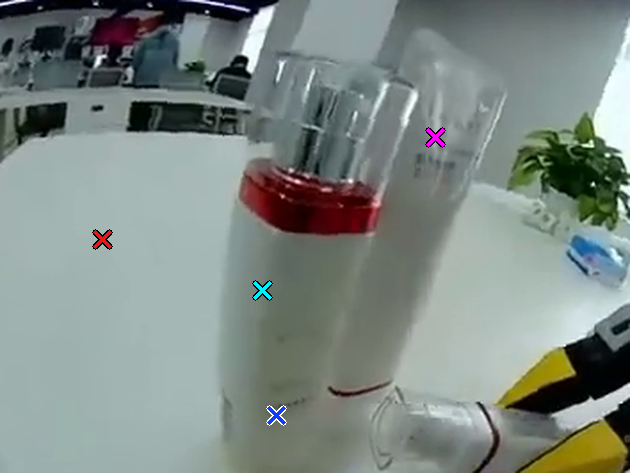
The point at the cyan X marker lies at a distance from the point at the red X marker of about twenty-eight centimetres.
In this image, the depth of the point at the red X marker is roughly thirty-two centimetres.
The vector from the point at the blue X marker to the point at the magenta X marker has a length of twelve centimetres.
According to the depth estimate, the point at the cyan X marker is eleven centimetres from the camera.
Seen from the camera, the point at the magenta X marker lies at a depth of thirteen centimetres.
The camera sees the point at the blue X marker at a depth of thirteen centimetres.
